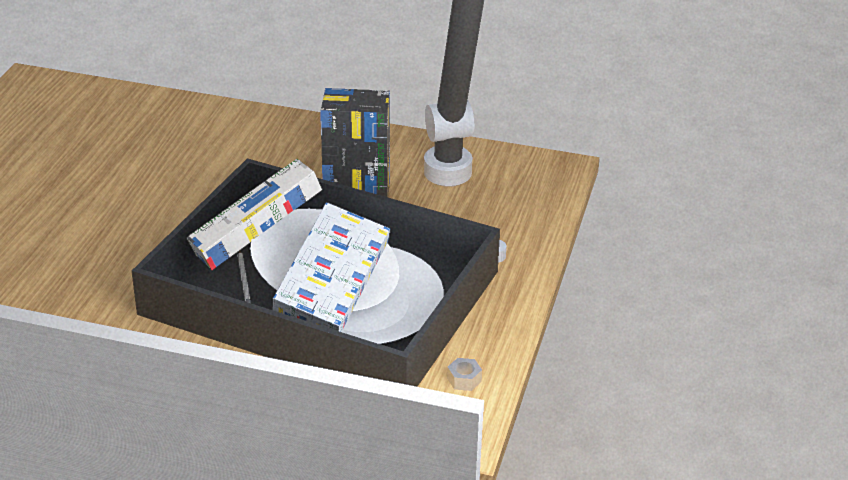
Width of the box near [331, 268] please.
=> 10 centimeters.
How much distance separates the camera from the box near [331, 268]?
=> 193 centimeters.
